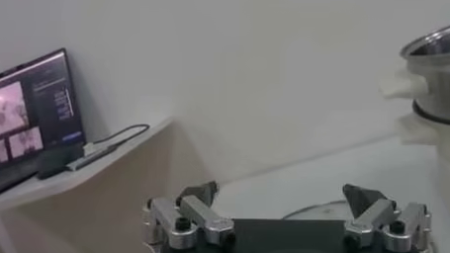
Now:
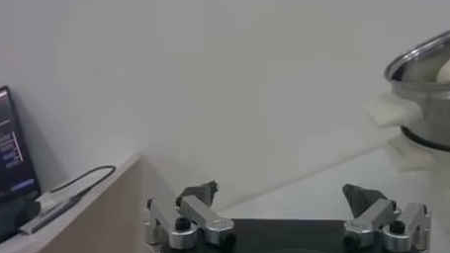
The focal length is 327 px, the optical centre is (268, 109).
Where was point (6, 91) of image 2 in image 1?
[63, 52]
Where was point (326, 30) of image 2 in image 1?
[357, 12]
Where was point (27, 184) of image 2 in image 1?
[75, 136]
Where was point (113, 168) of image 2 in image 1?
[147, 126]
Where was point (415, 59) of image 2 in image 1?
[436, 43]
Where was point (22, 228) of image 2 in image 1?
[68, 165]
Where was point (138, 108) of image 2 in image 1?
[175, 76]
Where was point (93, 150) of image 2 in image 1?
[132, 112]
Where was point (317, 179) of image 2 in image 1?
[336, 157]
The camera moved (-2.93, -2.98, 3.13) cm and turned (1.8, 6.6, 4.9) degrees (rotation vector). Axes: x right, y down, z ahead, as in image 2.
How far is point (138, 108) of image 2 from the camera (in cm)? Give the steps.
Match in image 1: (175, 76)
Lens distortion: small
With the camera's turn undone = (175, 76) rotated by (-1.8, -6.6, -4.9) degrees = (131, 95)
Parallax in y = 95 - 108 = -13 px
Pixels from centre = 95 - 109 = -14 px
Depth = (focal length * move down - pixels from centre * move ahead) / parallax = (327 * (-2.98) - (-14) * 3.13) / (-13) = (-974.46 - (-43.82)) / (-13) = -930.64 / (-13) = 71.6 cm
